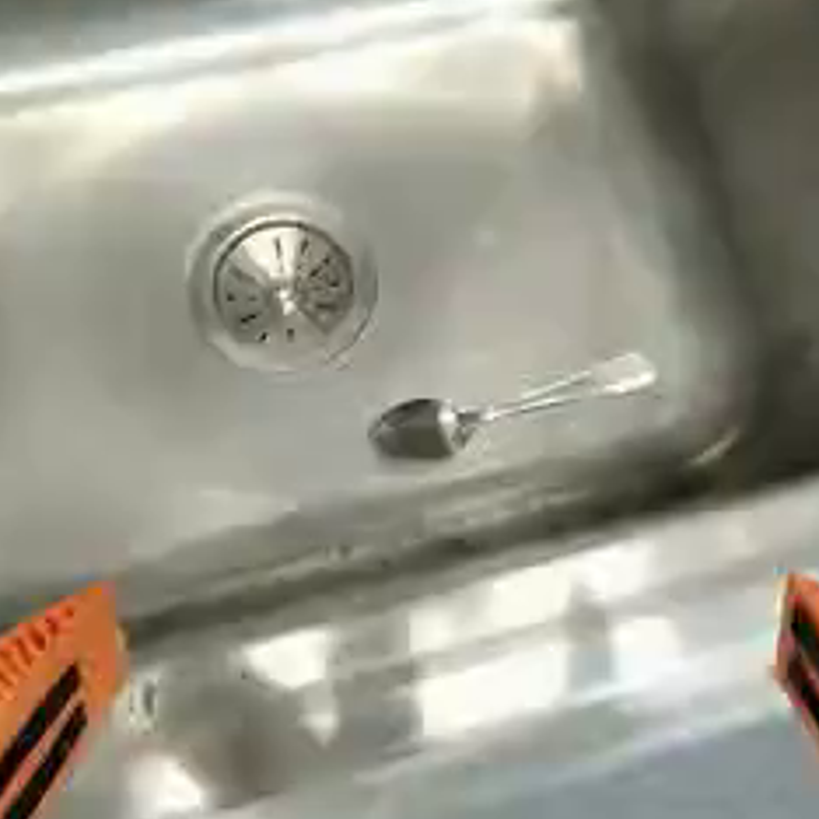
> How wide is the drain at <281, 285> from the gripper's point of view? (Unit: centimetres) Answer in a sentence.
The span of the drain at <281, 285> from edge to edge is 10.2 cm.
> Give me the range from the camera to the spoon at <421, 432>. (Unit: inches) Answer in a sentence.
The distance between the lens and the spoon at <421, 432> is 18.8 in.
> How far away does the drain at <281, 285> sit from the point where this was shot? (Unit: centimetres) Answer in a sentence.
From where the picture was taken, the drain at <281, 285> is about 49.5 cm away.
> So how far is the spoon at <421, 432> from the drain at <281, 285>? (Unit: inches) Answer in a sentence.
The direct distance between the spoon at <421, 432> and the drain at <281, 285> works out to 4.8 in.
